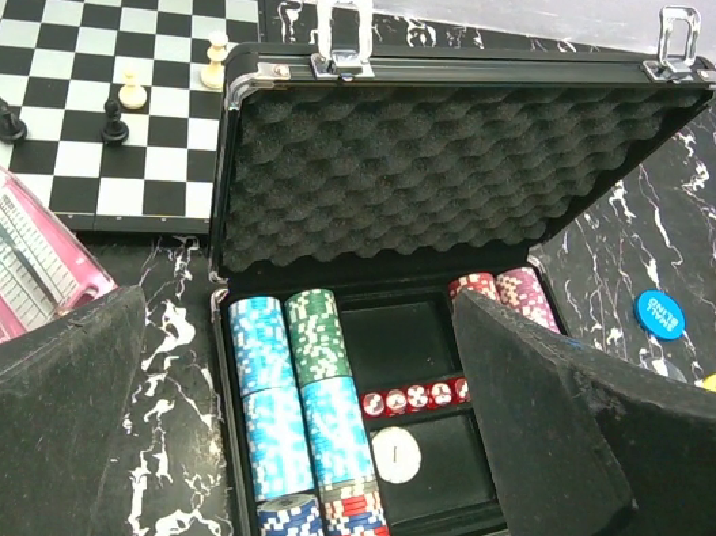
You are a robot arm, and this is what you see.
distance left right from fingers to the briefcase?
Right by 5.2 cm.

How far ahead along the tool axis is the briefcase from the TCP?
16.7 cm.

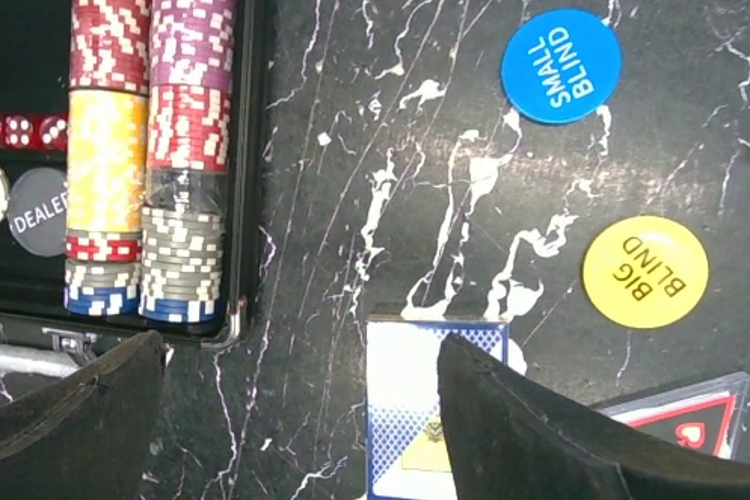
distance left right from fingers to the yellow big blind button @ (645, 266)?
Right by 15.4 cm.

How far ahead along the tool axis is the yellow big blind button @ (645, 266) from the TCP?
9.0 cm.

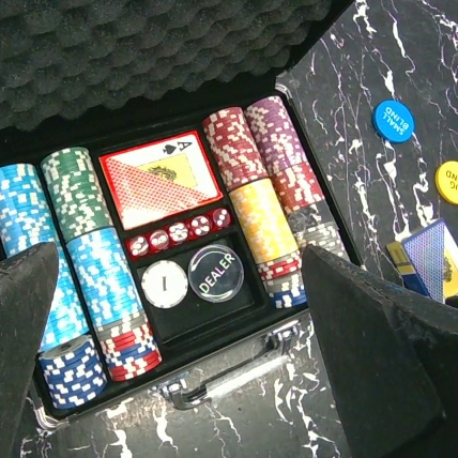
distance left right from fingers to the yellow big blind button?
Right by 30.7 cm.

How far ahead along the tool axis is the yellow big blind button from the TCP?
23.9 cm.

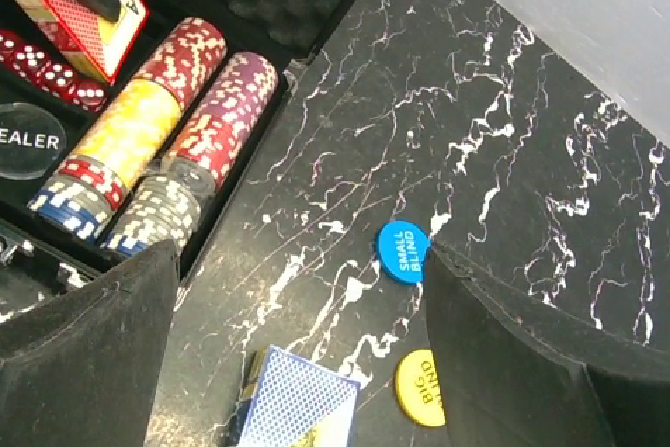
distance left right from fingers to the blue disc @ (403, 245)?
Right by 7.9 cm.

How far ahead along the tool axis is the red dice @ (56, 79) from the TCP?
18.5 cm.

